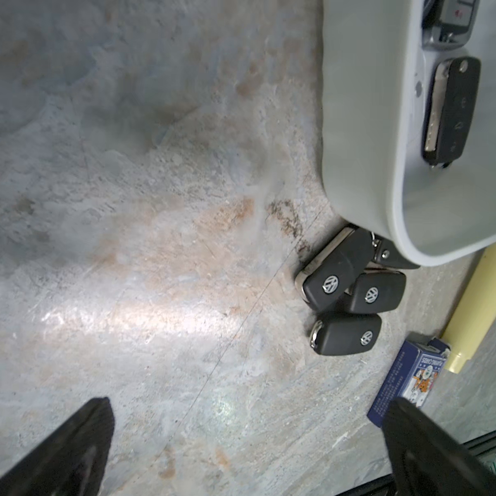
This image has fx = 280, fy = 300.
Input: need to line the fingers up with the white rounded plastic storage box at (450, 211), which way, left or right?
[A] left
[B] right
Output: [B] right
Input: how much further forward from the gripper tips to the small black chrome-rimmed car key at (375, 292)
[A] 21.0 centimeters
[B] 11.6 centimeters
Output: [B] 11.6 centimeters
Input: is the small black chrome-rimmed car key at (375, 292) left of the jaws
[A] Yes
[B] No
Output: [B] No
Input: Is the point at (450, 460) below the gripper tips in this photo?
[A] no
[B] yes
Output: [B] yes
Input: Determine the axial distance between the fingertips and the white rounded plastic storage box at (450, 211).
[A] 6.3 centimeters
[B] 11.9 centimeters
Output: [B] 11.9 centimeters
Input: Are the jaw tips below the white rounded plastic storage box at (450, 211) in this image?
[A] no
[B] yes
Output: [B] yes
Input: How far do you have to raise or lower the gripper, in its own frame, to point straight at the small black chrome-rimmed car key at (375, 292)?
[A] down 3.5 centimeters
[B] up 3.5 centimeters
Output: [A] down 3.5 centimeters
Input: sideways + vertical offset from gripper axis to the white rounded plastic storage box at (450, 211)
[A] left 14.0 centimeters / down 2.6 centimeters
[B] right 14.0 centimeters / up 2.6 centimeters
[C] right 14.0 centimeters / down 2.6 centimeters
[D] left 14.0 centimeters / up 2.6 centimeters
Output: [B] right 14.0 centimeters / up 2.6 centimeters
